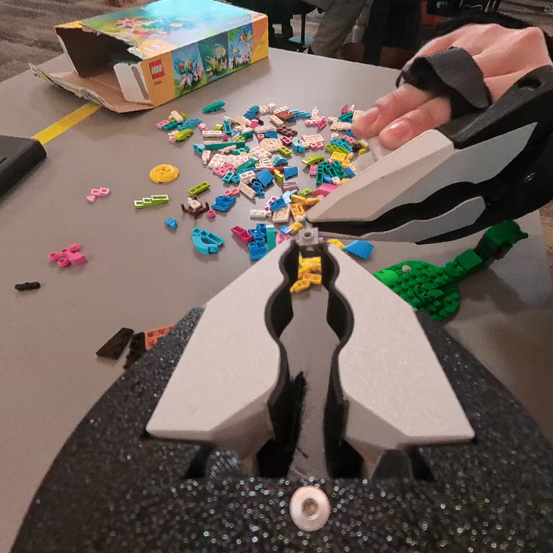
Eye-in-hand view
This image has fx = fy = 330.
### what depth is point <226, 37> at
around 518 millimetres

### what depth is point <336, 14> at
around 1682 millimetres

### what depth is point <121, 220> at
around 344 millimetres

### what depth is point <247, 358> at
around 80 millimetres

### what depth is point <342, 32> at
around 1767 millimetres

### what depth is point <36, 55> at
around 2359 millimetres

